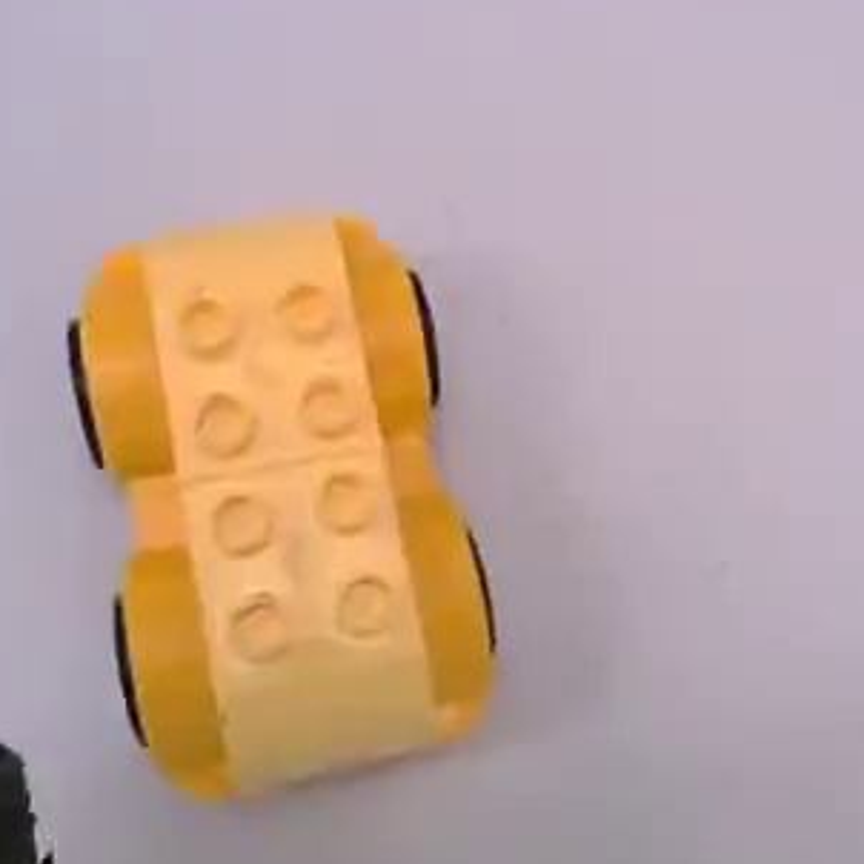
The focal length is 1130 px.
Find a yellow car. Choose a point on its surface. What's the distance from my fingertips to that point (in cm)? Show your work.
Where the fingertips would meet: at (572, 801), depth ≈ 9.5 cm
Yellow car: at (307, 553), depth ≈ 17.0 cm
Forward = object depth - fingertip depth = 17.0 - 9.5 = 7.5 cm
Right of the fingertips ≈ -4.0 cm
Down from the fingertips ≈ -1.0 cm
Total distance = √(forward² + right² + down²) = √(7.5² + (-4.0)² + (-1.0)²) = 8.6 cm
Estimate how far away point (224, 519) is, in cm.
16.8
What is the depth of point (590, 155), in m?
0.244
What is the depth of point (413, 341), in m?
0.193
